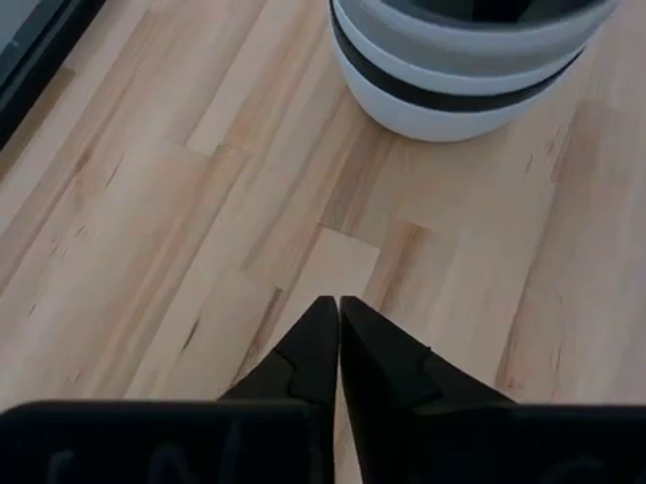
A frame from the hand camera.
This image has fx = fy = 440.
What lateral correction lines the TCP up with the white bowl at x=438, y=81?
Roughly 5.9 centimeters to the right for the white bowl at x=438, y=81.
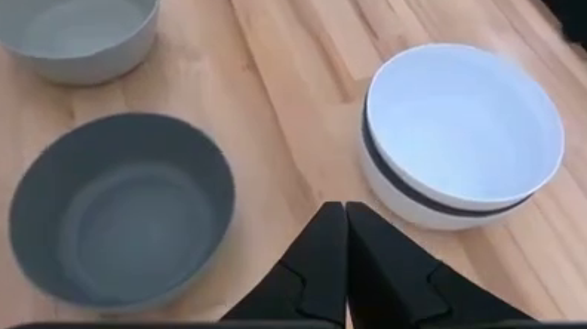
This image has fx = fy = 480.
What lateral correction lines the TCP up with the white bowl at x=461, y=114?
Roughly 13.7 centimeters to the right for the white bowl at x=461, y=114.
